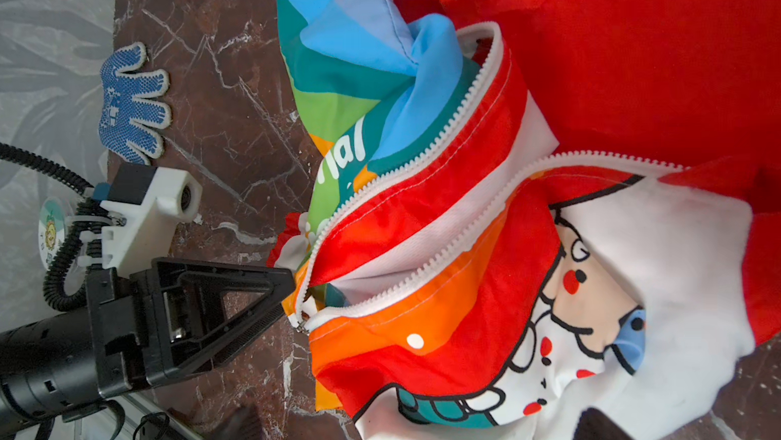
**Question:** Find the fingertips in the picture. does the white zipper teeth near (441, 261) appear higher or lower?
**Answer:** higher

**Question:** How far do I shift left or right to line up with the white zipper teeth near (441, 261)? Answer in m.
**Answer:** 0.015 metres right

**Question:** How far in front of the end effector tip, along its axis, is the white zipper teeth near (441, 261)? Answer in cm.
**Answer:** around 7.5 centimetres

